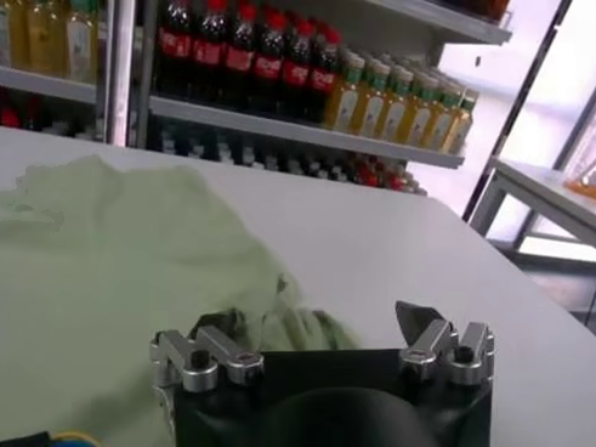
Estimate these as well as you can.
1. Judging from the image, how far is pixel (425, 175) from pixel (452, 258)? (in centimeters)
151.9 cm
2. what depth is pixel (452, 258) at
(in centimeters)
41.7 cm
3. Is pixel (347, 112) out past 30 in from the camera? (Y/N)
Y
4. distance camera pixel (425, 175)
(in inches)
72.8 in
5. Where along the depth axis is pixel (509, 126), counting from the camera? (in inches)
41.6 in
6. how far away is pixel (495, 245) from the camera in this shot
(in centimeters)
233.4 cm
